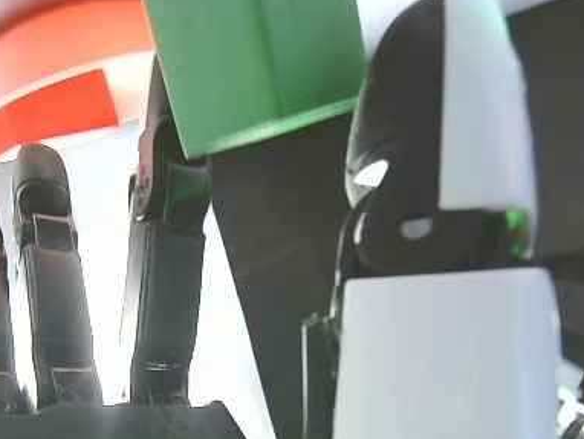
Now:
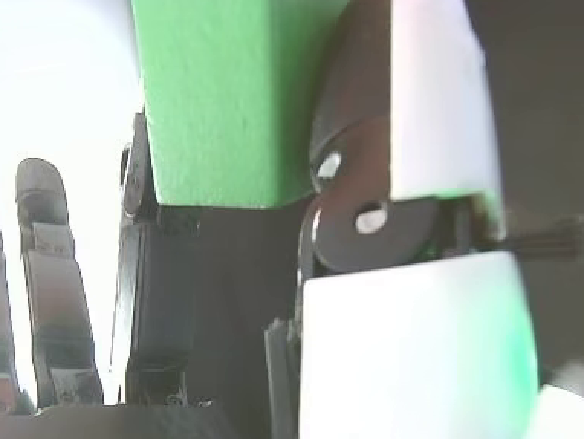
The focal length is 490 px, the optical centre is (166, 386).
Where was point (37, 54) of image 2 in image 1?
[117, 178]
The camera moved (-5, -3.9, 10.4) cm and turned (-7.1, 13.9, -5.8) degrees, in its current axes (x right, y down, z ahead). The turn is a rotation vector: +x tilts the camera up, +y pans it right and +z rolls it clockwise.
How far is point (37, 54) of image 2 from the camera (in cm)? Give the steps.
In image 1: (117, 178)
Lens distortion: too large to triangulate
Estimated depth ≈ 41.7 cm
